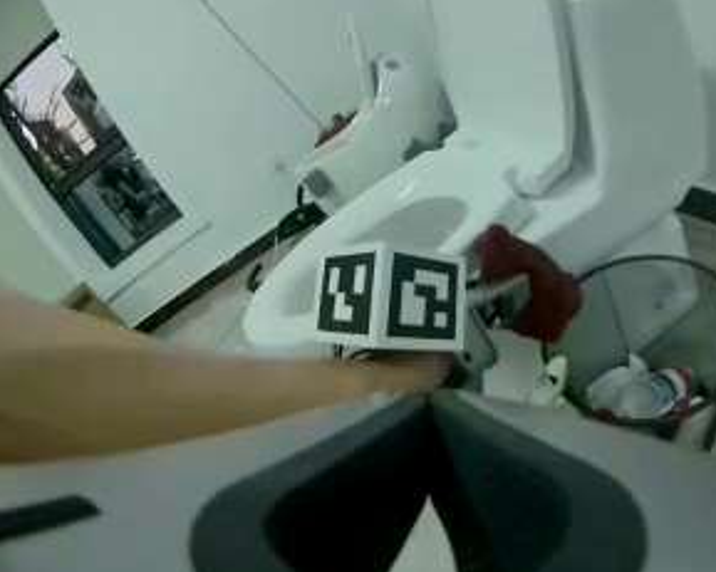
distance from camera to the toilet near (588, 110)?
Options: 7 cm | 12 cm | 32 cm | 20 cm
32 cm
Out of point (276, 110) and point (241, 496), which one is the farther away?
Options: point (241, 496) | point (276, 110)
point (276, 110)
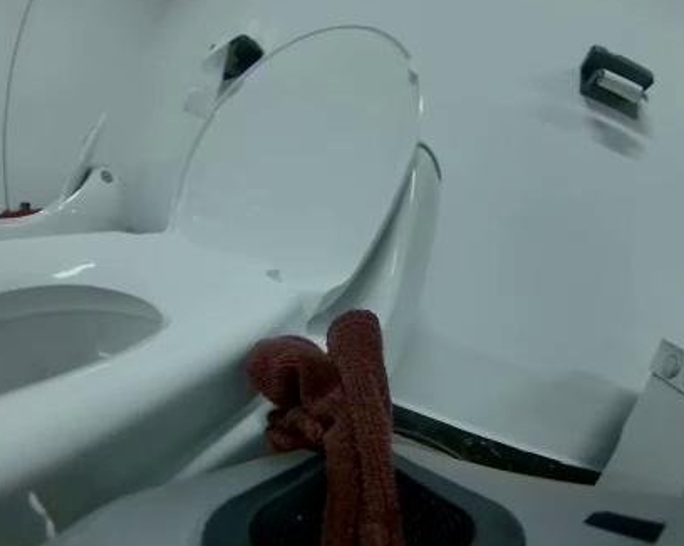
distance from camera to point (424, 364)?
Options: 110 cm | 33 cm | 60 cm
60 cm
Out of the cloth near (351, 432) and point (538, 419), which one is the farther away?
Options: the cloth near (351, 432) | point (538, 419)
point (538, 419)
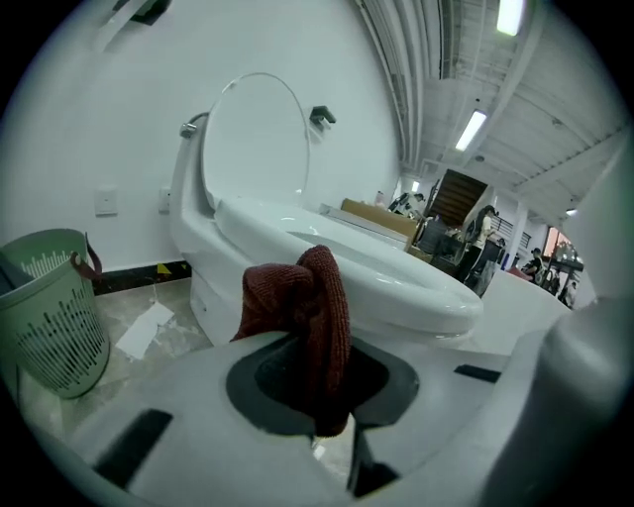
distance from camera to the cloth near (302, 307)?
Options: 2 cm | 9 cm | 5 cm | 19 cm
9 cm
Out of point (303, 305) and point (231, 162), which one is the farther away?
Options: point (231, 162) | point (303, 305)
point (231, 162)
